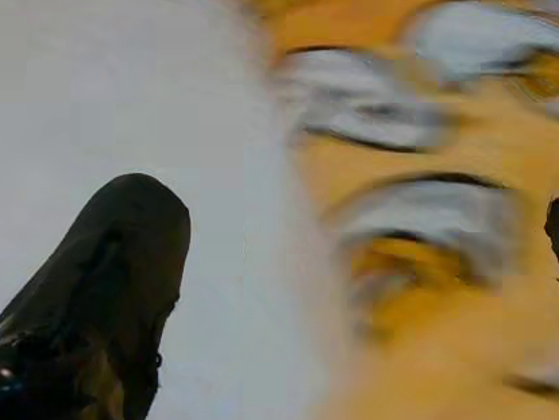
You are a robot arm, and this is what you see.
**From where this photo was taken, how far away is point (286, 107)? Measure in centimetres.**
40 cm.

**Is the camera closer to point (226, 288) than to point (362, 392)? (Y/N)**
N.

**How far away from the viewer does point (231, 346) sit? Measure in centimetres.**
28 cm.

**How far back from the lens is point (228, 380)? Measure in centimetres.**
27 cm.

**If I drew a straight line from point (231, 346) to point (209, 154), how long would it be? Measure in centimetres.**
15 cm.

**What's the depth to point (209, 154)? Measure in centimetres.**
38 cm.

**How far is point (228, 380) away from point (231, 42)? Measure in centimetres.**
31 cm.

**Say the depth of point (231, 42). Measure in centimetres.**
48 cm.

